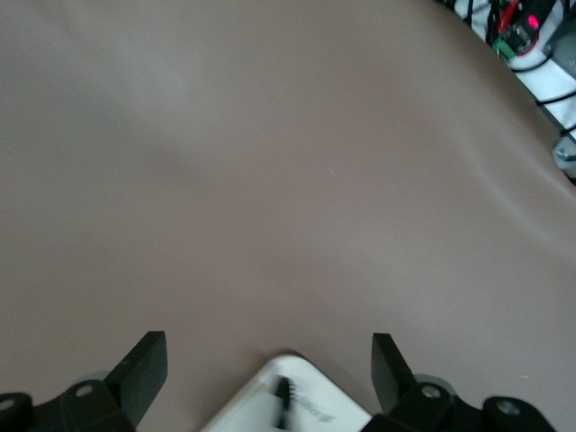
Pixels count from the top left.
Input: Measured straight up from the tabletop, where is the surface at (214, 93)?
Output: approximately 0.000 metres
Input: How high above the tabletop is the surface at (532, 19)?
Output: approximately 0.020 metres
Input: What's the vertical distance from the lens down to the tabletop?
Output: approximately 0.420 metres
